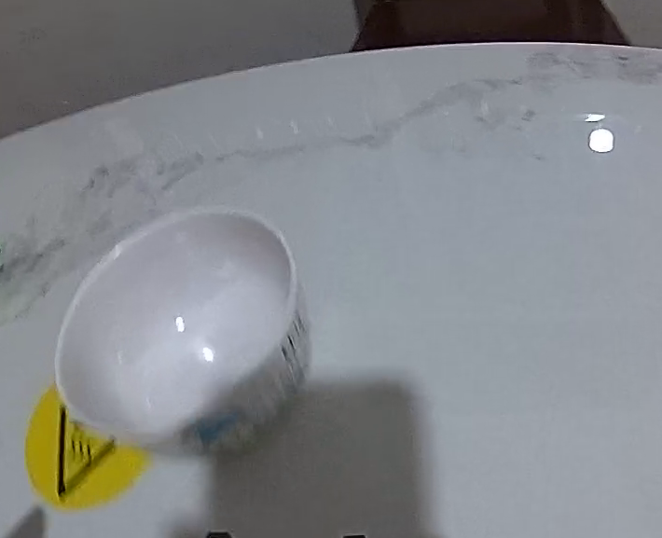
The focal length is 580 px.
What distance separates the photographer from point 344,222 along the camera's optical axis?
0.321 m

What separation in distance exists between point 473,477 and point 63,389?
6.78 inches

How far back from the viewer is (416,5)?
805 millimetres

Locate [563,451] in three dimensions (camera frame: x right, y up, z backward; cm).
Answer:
(9.5, -6.9, -20.8)

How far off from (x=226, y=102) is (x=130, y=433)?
0.321 meters

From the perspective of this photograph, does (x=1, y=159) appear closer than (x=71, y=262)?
No

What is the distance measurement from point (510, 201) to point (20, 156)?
47.8 centimetres

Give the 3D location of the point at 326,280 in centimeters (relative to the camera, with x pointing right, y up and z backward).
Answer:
(-0.2, -0.6, -29.7)

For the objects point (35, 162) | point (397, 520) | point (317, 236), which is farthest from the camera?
point (35, 162)

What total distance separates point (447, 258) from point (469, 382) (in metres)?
0.071

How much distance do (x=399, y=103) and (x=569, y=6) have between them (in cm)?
53.3

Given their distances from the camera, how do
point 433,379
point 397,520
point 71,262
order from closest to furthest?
point 397,520, point 433,379, point 71,262

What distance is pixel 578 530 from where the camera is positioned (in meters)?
0.186

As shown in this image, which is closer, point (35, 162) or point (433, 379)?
point (433, 379)

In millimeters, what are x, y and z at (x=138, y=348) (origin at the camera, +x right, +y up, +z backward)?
(-95, -37, -271)

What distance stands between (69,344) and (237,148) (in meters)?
0.207

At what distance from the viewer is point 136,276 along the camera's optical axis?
0.266 metres

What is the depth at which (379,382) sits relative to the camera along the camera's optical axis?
0.250 meters

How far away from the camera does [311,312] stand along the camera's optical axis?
0.939 ft

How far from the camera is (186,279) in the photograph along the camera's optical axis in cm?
27.5

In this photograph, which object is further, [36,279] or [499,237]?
[36,279]

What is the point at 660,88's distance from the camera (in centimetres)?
33.5

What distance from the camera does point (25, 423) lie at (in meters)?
0.294
